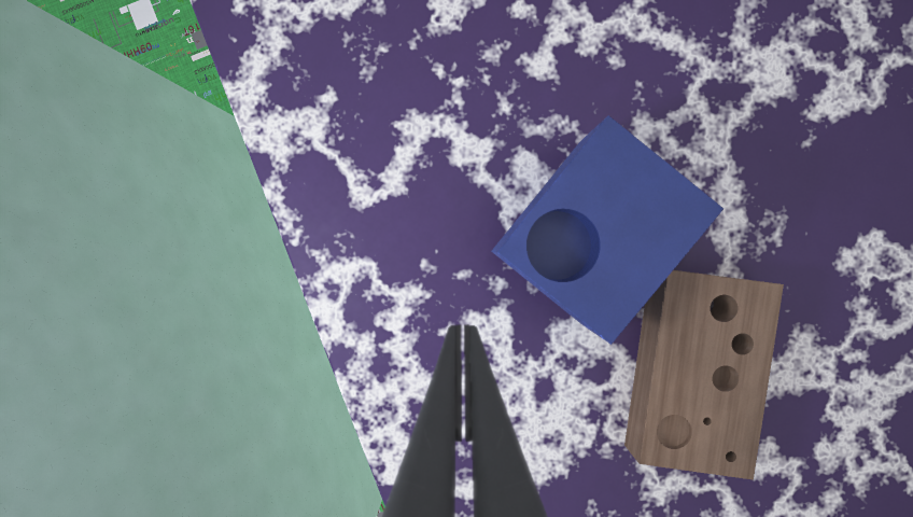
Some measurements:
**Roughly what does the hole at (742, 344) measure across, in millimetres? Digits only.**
14

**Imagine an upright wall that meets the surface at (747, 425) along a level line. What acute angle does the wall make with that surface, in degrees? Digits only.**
90

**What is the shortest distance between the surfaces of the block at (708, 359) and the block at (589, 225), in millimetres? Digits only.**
10

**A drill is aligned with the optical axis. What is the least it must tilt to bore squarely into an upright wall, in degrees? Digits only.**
88

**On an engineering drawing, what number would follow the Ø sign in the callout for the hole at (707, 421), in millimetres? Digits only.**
5

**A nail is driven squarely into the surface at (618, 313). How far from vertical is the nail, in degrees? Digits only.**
0

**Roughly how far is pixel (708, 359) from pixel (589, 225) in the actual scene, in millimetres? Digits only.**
118

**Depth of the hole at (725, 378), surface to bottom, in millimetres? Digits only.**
9

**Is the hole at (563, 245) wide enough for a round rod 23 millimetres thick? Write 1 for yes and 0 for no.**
1

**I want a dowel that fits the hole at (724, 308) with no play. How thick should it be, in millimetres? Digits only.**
17

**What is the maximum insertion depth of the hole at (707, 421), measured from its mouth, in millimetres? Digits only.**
5

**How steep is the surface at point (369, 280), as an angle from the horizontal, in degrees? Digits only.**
0

